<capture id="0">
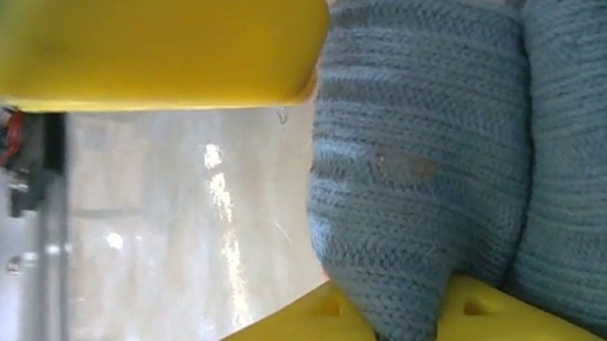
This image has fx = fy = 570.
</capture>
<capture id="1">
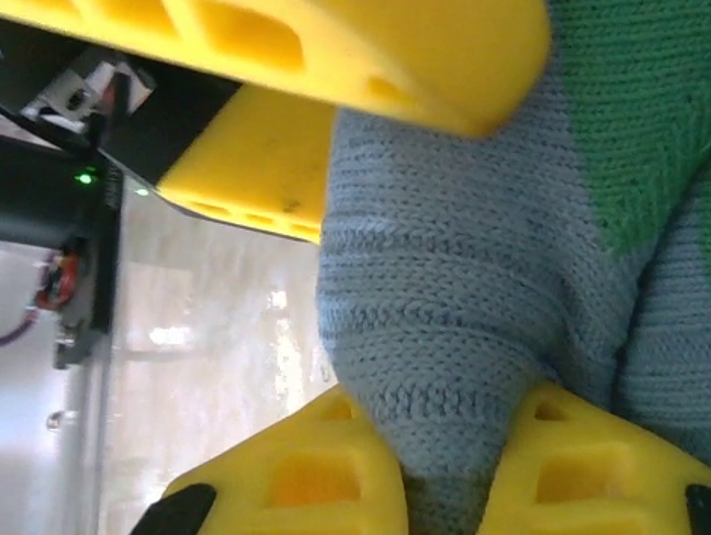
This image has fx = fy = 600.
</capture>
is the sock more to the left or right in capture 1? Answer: Right.
